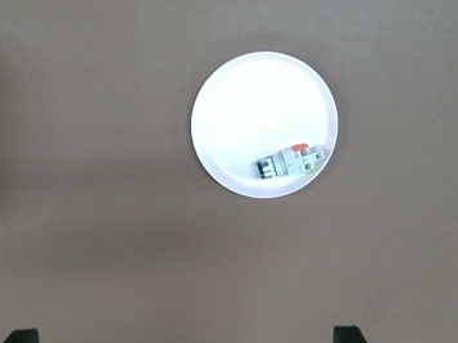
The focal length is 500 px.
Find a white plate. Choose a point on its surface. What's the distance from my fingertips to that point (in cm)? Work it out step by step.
Where the fingertips would meet: at (186, 337), depth ≈ 16.4 cm
White plate: at (263, 103), depth ≈ 63.5 cm
Forward = object depth − fingertip depth = 63.5 − 16.4 = 47.1 cm
Right of the fingertips ≈ 6.7 cm
Down from the fingertips ≈ -12.7 cm
Distance = √(forward² + right² + down²) = √(47.1² + 6.7² + (-12.7)²) = 49.2 cm
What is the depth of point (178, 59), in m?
0.634
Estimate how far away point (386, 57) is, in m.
0.624
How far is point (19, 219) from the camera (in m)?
0.675
